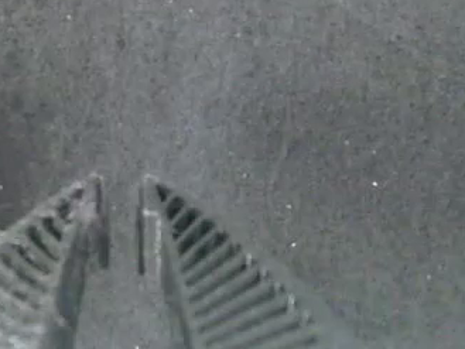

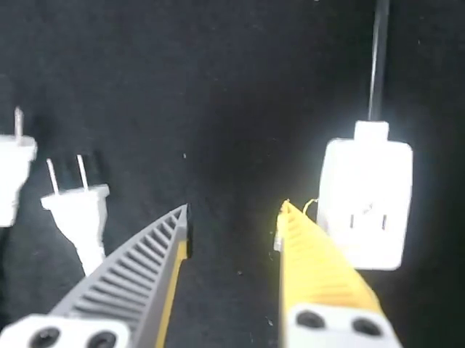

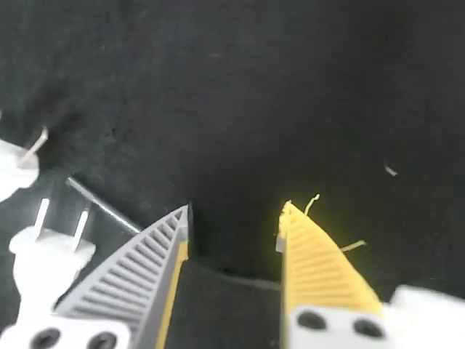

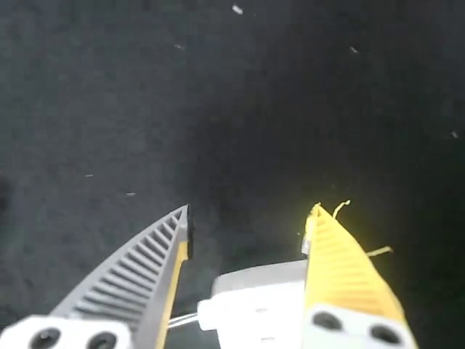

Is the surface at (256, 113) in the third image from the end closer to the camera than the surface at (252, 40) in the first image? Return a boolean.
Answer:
true
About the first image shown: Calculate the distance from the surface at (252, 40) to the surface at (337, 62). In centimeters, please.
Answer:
approximately 2.2 centimeters
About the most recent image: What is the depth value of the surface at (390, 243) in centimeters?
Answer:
approximately 13.7 centimeters
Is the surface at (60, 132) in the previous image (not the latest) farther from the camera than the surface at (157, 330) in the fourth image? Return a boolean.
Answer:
true
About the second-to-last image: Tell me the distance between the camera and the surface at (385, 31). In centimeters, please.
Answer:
approximately 12.0 centimeters
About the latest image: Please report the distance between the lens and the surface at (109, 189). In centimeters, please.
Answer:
approximately 14.0 centimeters
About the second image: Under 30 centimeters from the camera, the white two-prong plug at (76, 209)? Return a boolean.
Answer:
true
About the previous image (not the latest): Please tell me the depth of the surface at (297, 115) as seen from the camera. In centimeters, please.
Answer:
approximately 12.1 centimeters
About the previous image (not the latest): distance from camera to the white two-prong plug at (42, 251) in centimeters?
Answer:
approximately 10.6 centimeters
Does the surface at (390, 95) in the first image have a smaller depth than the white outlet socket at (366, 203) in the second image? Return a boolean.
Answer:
false
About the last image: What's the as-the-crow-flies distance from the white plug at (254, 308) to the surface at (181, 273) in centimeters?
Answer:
approximately 4.0 centimeters
